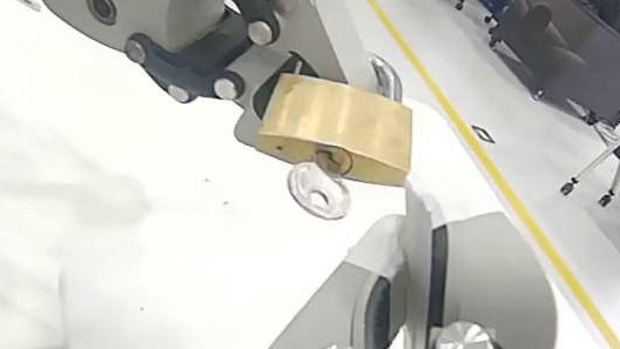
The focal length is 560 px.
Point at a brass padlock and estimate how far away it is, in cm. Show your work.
Location: (339, 134)
Edge pixels: (328, 171), (351, 85)
Size in pixels = √((351 - 328)² + (171 - 85)²) = 89 px
True size ≈ 2.9 cm
Distance from the camera = focal length × true size / size in pixels = 560 × 2.9 / 89 = 18.2 cm
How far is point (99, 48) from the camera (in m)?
0.44
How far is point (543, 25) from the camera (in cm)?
445.9
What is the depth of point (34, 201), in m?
0.31
